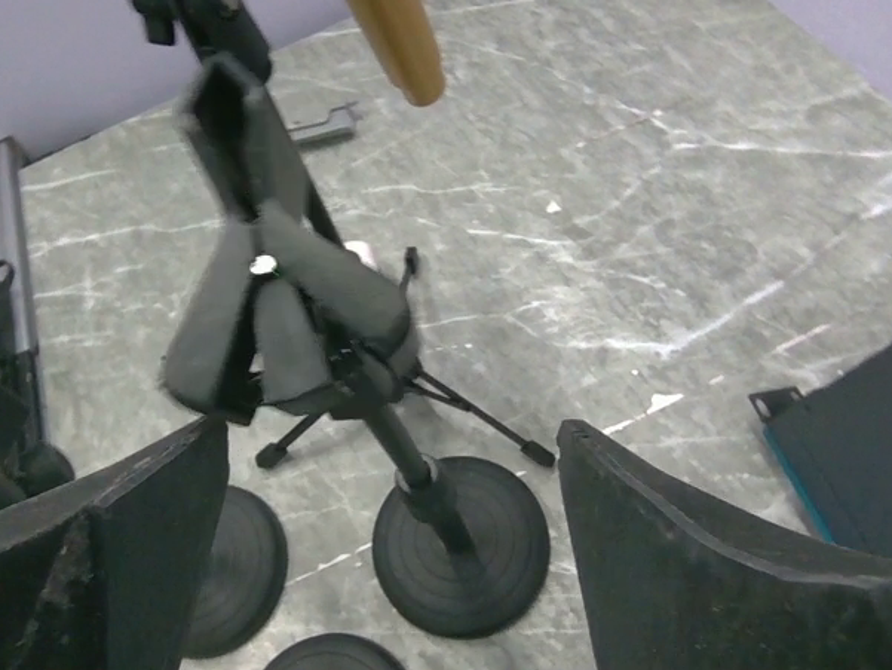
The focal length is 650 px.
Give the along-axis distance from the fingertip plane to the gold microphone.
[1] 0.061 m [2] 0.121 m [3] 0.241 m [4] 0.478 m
3
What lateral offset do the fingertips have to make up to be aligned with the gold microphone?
Right 0.004 m
